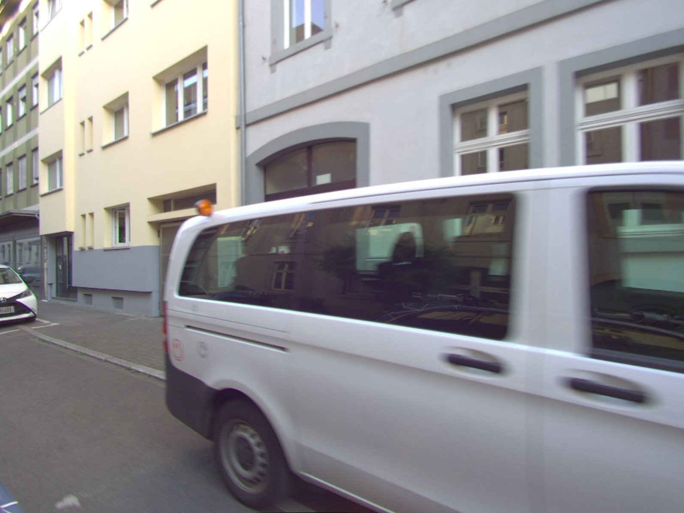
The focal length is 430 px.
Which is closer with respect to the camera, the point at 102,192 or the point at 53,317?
the point at 53,317

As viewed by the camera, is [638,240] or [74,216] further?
[74,216]

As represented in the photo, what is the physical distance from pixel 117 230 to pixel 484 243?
41.5ft

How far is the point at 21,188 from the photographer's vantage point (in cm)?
1750

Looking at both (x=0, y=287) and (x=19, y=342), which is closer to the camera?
(x=19, y=342)

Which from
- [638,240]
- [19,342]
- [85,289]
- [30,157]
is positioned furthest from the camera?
[30,157]

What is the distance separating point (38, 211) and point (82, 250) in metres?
3.58

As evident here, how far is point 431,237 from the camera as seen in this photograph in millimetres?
1891

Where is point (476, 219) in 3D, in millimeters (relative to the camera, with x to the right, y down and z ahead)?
(552, -149, 1806)

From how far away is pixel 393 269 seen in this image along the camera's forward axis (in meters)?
1.95

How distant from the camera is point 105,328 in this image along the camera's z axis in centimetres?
920

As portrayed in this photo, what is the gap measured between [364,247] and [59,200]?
48.5ft

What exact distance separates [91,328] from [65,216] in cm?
575

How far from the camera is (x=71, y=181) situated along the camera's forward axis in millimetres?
13256

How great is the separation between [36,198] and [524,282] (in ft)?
62.5

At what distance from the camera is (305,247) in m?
2.24

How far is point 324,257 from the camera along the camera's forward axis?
203 centimetres

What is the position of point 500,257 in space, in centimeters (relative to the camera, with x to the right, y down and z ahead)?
(63, 0, 175)

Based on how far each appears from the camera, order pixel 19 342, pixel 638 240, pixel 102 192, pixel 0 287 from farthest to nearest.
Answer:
1. pixel 102 192
2. pixel 0 287
3. pixel 19 342
4. pixel 638 240

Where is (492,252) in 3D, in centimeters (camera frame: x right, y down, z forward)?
(61, -2, 179)

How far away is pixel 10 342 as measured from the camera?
7.89 m

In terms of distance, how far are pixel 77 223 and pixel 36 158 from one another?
555cm

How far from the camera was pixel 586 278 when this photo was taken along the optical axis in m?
1.53
